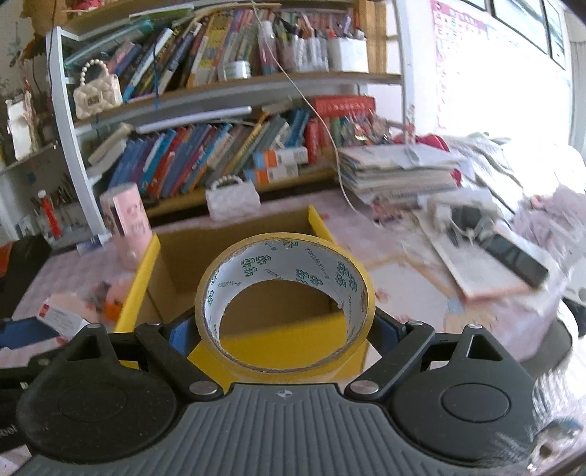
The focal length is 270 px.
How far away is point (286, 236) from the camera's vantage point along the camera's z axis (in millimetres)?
140

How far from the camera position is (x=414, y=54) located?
2.848 feet

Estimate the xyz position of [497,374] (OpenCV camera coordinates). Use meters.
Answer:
(0.058, 0.035, 0.050)

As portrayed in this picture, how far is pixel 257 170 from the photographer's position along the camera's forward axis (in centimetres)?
71.1

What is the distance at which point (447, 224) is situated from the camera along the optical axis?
18.89 inches

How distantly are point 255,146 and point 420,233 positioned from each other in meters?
0.49

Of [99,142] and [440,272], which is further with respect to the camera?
[99,142]

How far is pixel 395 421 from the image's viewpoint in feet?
0.15

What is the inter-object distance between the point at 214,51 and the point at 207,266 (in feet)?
1.84

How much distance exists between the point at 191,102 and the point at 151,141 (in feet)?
0.54

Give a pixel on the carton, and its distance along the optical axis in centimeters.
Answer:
(147, 271), 31.4 centimeters

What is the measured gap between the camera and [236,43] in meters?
0.57

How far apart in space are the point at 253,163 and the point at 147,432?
73.8 cm

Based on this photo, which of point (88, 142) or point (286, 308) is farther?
point (88, 142)

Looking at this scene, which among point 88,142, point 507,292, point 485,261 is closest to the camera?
point 507,292

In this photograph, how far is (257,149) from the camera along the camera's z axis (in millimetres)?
731

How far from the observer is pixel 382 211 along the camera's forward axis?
0.59m

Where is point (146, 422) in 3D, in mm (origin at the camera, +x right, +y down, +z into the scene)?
(-28, 37, 42)
